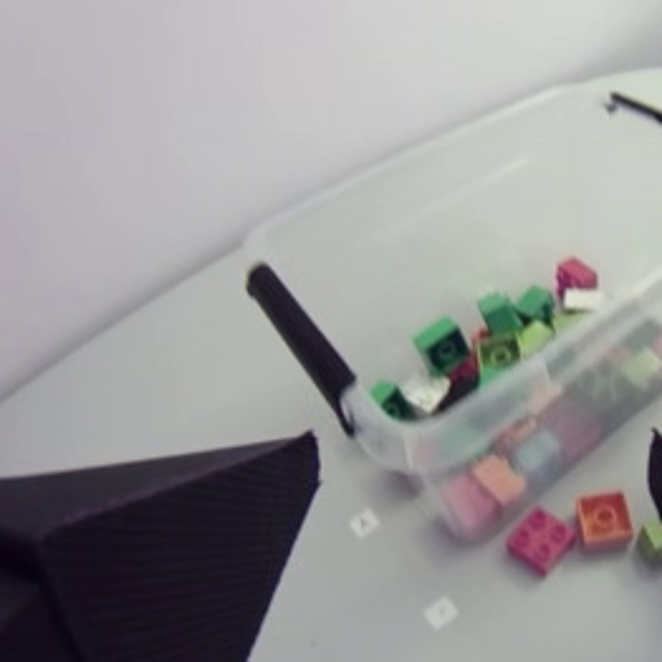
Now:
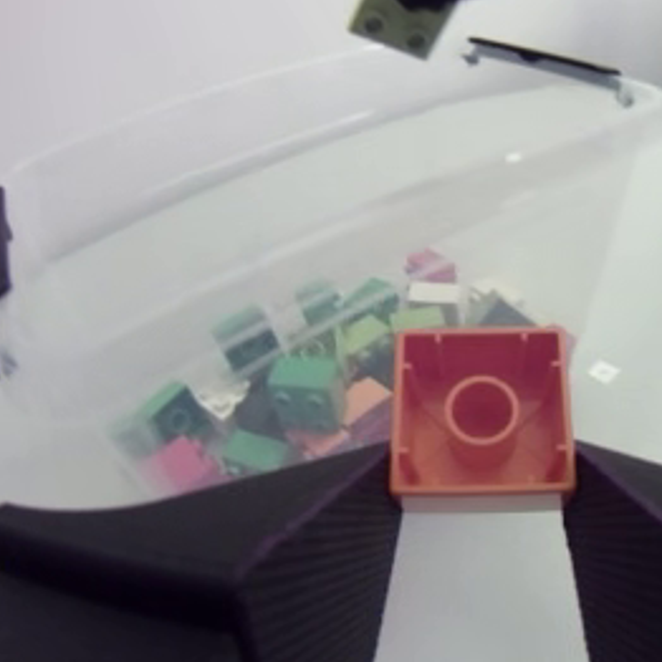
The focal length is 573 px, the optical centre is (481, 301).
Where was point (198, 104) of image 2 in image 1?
[396, 169]
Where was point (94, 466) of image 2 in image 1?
hidden
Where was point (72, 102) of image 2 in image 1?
[221, 119]
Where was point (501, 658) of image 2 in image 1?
[638, 581]
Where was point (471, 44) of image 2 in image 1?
[612, 98]
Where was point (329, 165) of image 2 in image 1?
[498, 204]
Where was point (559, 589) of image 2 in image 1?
out of view
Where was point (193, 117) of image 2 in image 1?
[393, 179]
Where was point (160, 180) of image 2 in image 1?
[369, 231]
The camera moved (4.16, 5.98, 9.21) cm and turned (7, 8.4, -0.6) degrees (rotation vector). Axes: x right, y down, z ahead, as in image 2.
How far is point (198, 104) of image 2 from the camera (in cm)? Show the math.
Same point in image 1: (396, 169)
Lens distortion: too large to triangulate
Estimated depth: about 25.8 cm
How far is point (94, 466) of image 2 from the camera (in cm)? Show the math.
Same point in image 1: hidden, so can't triangulate
Estimated depth: about 27.9 cm
